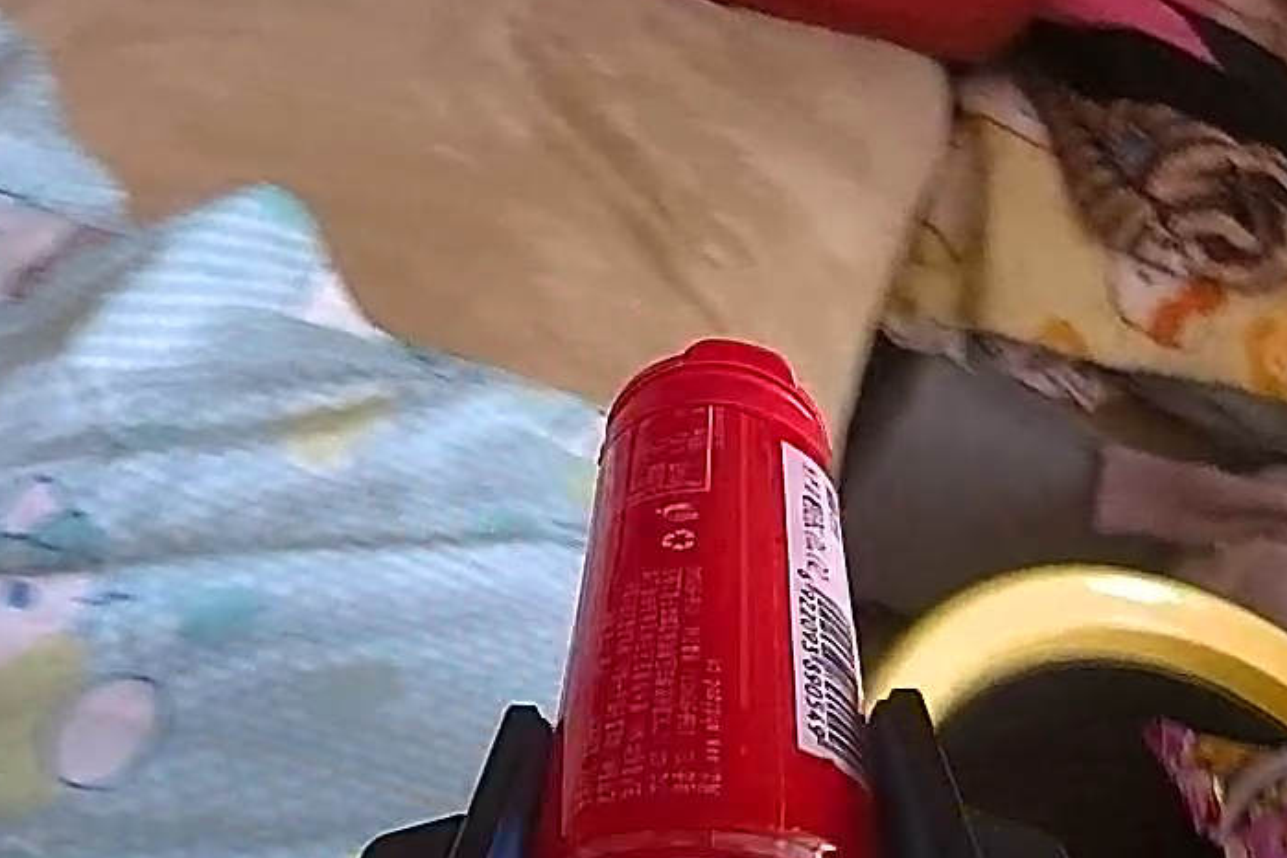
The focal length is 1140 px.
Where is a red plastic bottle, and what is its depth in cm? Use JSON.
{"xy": [704, 842], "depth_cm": 9.6}
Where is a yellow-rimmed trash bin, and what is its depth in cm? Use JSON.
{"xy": [1072, 617], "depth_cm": 33.7}
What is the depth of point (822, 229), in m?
0.557
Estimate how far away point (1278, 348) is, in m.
0.808
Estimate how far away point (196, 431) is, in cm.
29.0
